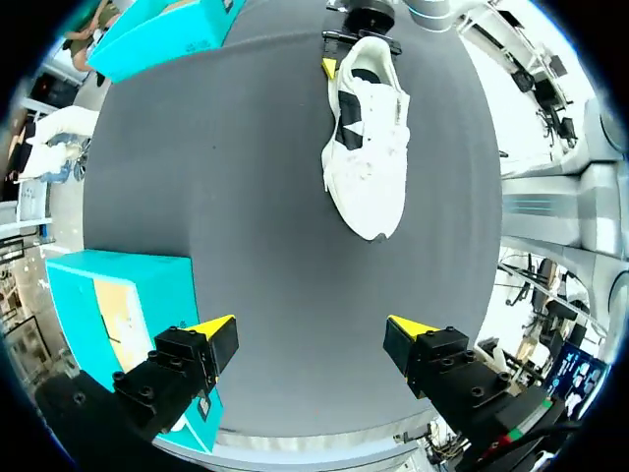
Q1. How far from the spot at pixel (362, 139) is the spot at pixel (376, 160)?
1. 4.2 inches
2. 1.2 inches
3. 2.3 inches
A1. 2

Q2. How far from the spot at pixel (349, 368) is the spot at pixel (435, 89)?
1. 23.5 inches
2. 16.0 inches
3. 10.9 inches
A2. 1

Q3. How far from the spot at pixel (363, 350) is the spot at pixel (172, 99)?
1. 6.2 inches
2. 11.9 inches
3. 3.2 inches
4. 22.7 inches
A3. 4

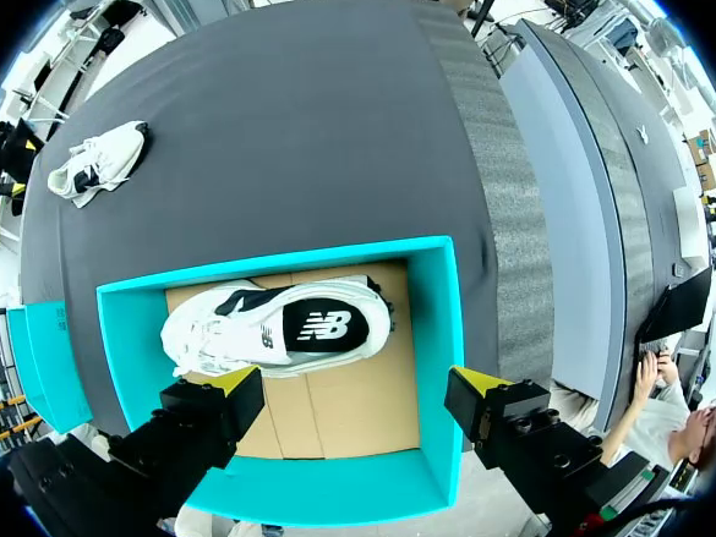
Q4. How far from the spot at pixel (145, 306) is the spot at pixel (380, 356)?
1. 12.9 inches
2. 24.3 inches
3. 45.6 inches
A4. 1

Q5. How far from the spot at pixel (431, 423) is the spot at pixel (173, 192)?
1. 2.8 inches
2. 19.4 inches
3. 5.4 inches
4. 10.2 inches
A5. 2

Q6. How far from the spot at pixel (348, 125) is the spot at pixel (409, 305)?
1. 6.5 inches
2. 10.6 inches
A6. 2

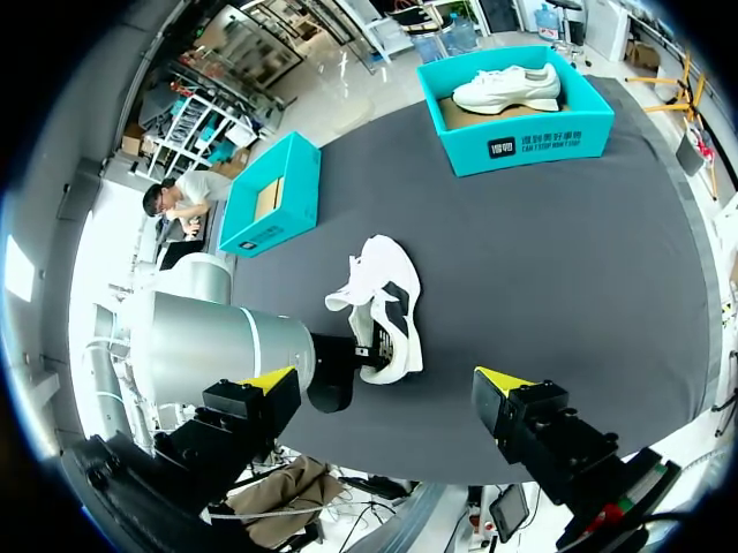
Q7. How far from the spot at pixel (273, 104) is the spot at pixel (220, 121)?
1. 33.4 inches
2. 21.3 inches
3. 52.2 inches
A7. 1

Q8. How far from the spot at pixel (453, 315) is the spot at pixel (504, 463)?
1. 4.4 inches
2. 2.6 inches
3. 12.9 inches
4. 7.5 inches
A8. 3

Q9. How far from the spot at pixel (344, 145) is the spot at pixel (483, 333)?
1. 12.9 inches
2. 26.3 inches
3. 53.7 inches
A9. 2

